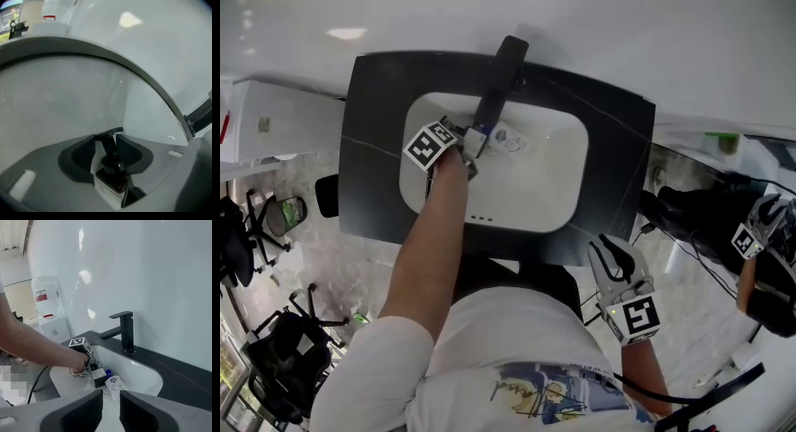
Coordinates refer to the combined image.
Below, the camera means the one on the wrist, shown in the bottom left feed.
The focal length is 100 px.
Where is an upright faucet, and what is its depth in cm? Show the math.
Pixel: (125, 332)
Edges: (101, 333), (133, 332)
Apparent size = √((133 − 101)² + (333 − 332)²) = 32 px
Physical size ≈ 14.4 cm
Depth = focal length × physical size ÷ apparent size = 100 × 14.4 ÷ 32 = 45.0 cm
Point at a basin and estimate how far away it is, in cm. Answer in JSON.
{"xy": [140, 375], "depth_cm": 39.9}
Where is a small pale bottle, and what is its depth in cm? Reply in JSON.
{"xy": [113, 382], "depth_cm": 42.6}
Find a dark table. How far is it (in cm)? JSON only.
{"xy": [190, 375], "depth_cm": 29.5}
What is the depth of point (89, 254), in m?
0.472
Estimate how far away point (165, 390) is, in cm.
27.0
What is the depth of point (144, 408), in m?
0.064
